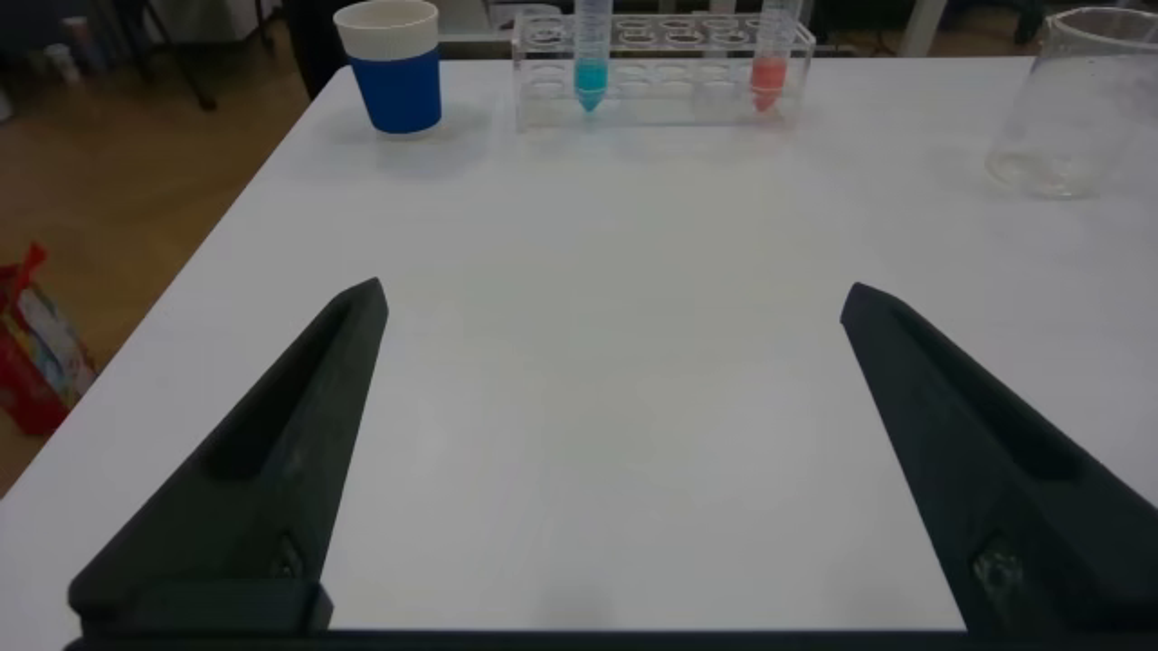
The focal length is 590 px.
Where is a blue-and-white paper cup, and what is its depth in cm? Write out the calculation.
Position in the image: (408, 75)
Endpoints: (353, 69), (438, 65)
Span in the image = √((438 - 353)² + (69 - 65)²) = 85 px
Real span ≈ 6.4 cm
Depth = focal length · real span / span in the image = 590 · 6.4 / 85 = 44.4 cm
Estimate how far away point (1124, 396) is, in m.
0.286
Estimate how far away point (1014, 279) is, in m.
0.351
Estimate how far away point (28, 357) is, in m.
1.012
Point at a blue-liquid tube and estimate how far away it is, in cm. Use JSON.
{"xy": [592, 82], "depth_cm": 47.5}
